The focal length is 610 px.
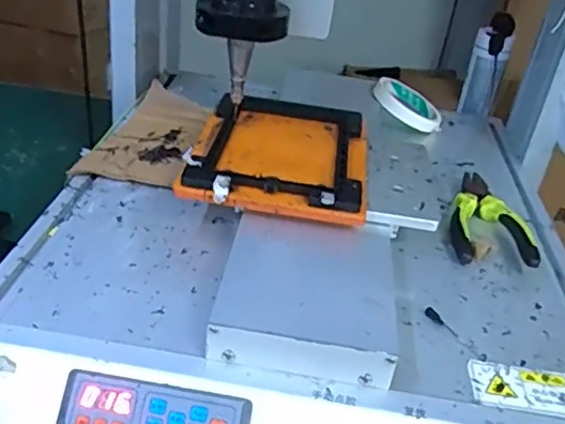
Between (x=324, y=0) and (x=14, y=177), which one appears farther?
(x=14, y=177)

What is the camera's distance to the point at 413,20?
219.9 cm

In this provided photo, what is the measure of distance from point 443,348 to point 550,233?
0.22m

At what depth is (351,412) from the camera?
0.38m

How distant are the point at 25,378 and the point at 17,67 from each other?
190.4 cm

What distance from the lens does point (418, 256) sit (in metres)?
0.53

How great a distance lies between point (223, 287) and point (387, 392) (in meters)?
0.13

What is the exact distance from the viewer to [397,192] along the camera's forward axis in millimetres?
536

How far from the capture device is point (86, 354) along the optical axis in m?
0.40

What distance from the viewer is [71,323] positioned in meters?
0.41

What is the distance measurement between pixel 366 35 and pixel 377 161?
1.81 meters

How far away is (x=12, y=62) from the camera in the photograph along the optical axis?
2.03 meters

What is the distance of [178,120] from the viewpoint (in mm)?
677

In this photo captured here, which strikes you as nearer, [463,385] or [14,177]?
[463,385]

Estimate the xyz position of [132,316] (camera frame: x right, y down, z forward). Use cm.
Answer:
(-10.5, 7.3, 42.5)

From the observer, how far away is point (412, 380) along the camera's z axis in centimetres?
40.6

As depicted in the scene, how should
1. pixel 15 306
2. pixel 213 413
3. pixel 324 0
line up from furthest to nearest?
pixel 324 0, pixel 15 306, pixel 213 413

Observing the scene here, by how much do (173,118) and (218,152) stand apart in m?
0.17

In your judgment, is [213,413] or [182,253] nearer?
[213,413]

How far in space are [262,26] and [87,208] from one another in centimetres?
21.7

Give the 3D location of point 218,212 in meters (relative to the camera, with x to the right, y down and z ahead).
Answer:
(-0.057, 0.000, 0.548)

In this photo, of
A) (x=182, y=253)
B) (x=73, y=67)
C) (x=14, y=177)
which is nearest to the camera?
(x=182, y=253)

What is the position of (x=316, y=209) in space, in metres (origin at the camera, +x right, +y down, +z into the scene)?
(0.026, -0.002, 0.479)
